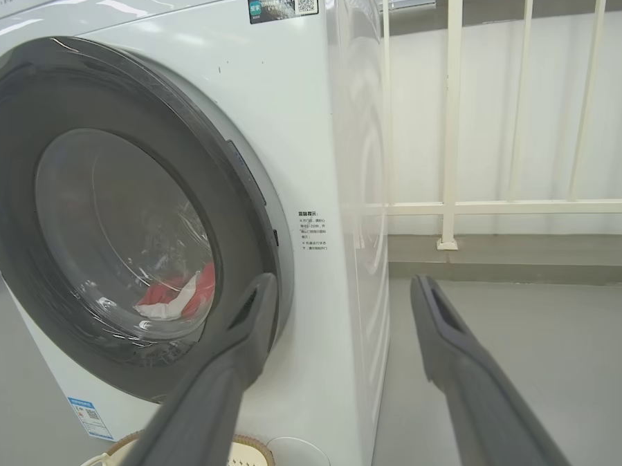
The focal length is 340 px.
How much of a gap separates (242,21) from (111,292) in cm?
46.3

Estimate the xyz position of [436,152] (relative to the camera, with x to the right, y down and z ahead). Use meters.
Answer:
(0.467, -0.302, 1.269)

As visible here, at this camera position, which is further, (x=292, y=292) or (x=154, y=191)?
(x=154, y=191)

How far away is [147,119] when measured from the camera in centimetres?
35.5

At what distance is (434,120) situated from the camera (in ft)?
4.070

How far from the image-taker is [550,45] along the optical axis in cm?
106.1

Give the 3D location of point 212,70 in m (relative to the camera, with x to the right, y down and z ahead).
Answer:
(-0.099, -0.162, 0.355)

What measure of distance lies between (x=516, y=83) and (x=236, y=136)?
3.787 ft

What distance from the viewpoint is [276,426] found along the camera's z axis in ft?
1.709

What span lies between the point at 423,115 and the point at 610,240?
83.6 cm

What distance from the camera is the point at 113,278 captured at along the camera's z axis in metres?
0.591

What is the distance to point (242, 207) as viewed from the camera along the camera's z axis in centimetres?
34.4

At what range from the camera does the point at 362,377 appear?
1.580 feet

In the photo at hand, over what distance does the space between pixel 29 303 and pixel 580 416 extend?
102.1 cm

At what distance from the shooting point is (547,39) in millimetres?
1058

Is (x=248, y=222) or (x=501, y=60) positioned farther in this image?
(x=501, y=60)

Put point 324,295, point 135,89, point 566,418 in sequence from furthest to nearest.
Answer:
point 566,418
point 324,295
point 135,89

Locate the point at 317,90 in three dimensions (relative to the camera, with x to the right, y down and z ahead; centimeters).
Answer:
(0.6, -13.5, 33.1)

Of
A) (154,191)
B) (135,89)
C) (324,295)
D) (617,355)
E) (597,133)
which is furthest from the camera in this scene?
(597,133)

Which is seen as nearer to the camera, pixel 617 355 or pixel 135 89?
pixel 135 89

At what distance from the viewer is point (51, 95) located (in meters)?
0.384

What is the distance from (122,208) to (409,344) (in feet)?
2.437

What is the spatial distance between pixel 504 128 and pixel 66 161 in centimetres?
125.8
